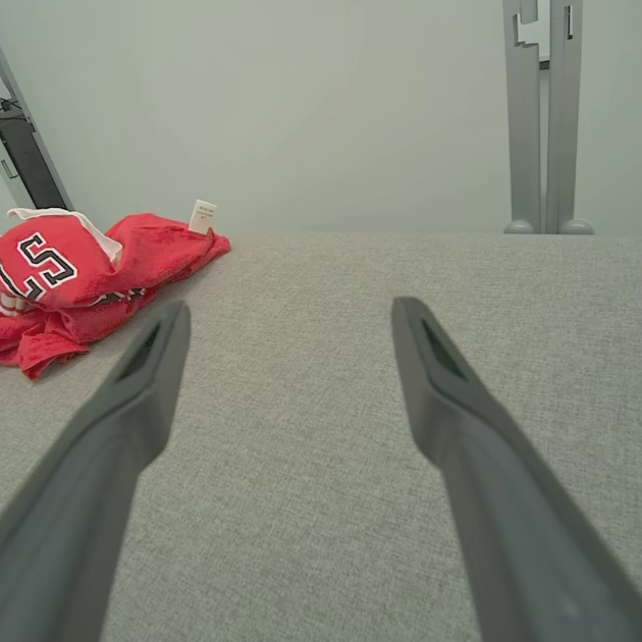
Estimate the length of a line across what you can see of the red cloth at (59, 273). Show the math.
True size ~ 12.0 cm
Edge pixels: (22, 221), (104, 336)
Size in pixels = sqrt((104 - 22)**2 + (336 - 221)**2) = 141 px
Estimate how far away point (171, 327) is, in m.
0.10
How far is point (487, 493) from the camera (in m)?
0.07
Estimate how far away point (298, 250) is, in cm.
47.6
